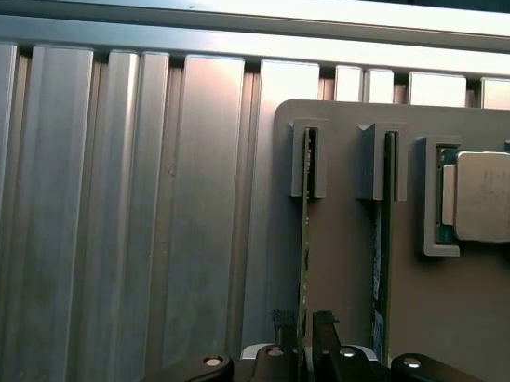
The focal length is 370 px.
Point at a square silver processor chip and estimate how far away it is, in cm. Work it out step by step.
Position in the image: (493, 181)
Edges: (493, 242), (495, 153)
Span in the image = sqrt((495 - 493)^2 + (242 - 153)^2) = 89 px
True span ≈ 4.2 cm
Depth = focal length * true span / span in the image = 370 * 4.2 / 89 = 17.5 cm
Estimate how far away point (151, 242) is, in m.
0.19
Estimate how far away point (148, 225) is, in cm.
18.8
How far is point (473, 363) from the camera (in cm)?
18.4
